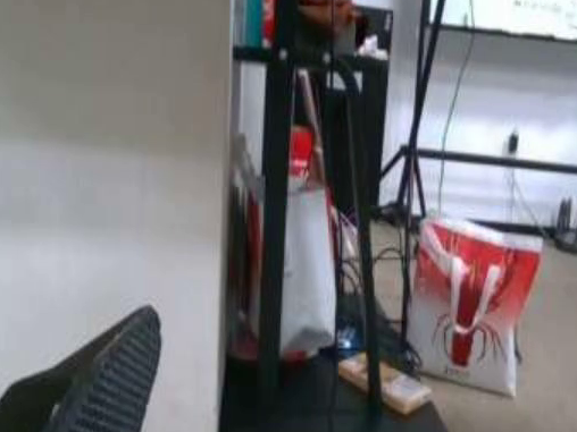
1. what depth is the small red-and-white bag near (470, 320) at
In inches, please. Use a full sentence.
The camera is separated from the small red-and-white bag near (470, 320) by 52.2 inches.
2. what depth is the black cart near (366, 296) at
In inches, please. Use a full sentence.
The camera is separated from the black cart near (366, 296) by 39.3 inches.
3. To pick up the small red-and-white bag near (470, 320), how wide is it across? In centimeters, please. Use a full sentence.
Measured across, the small red-and-white bag near (470, 320) comes to 26.6 centimeters.
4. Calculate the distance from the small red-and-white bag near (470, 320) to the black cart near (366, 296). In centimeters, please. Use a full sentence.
The actual distance between the small red-and-white bag near (470, 320) and the black cart near (366, 296) is close to 42.6 centimeters.
